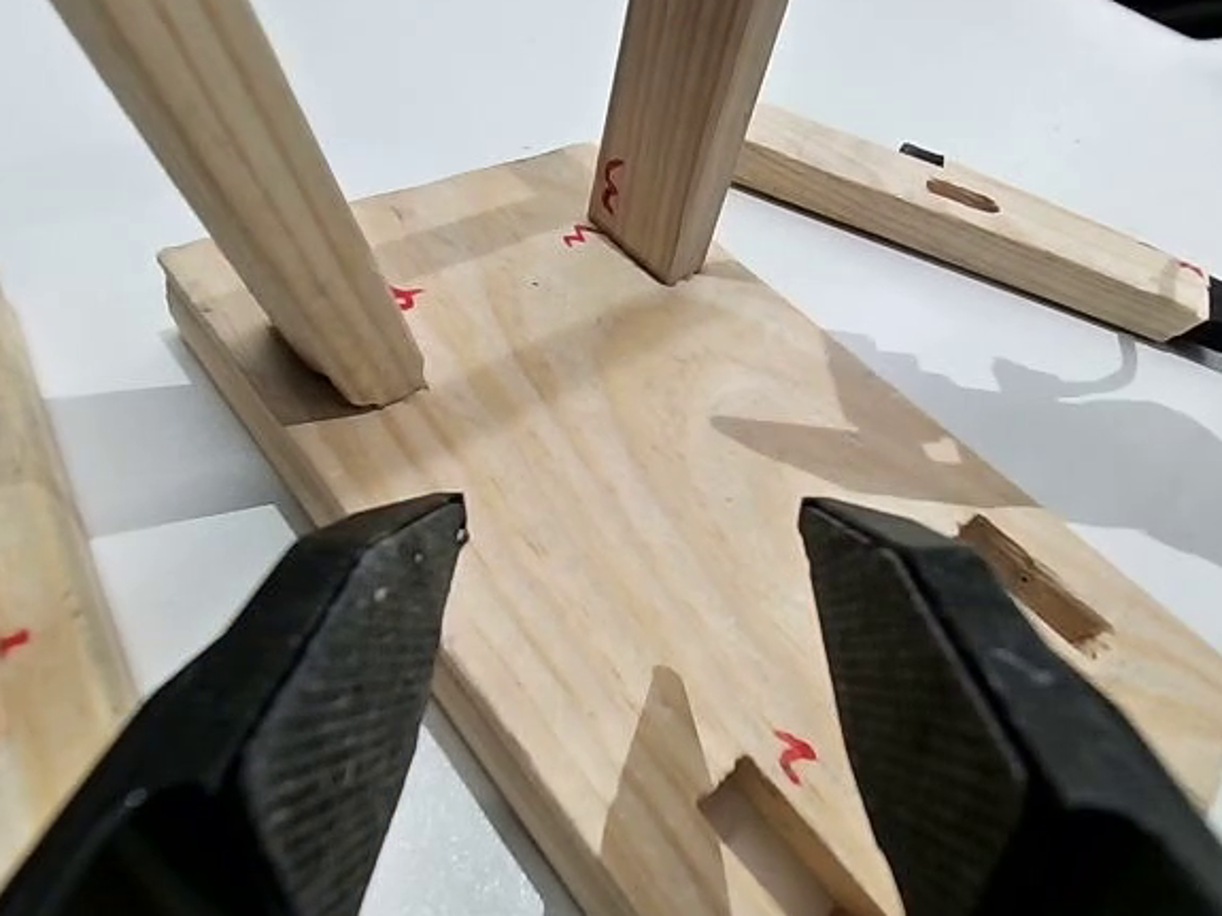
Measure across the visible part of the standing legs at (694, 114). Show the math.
Real span ≈ 3.7 cm
Edges: (613, 89), (745, 130)
Span in pixels = √((745 − 613)² + (130 − 89)²) = 138 px
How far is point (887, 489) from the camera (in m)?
0.157
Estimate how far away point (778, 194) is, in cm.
26.2
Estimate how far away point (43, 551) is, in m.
0.117
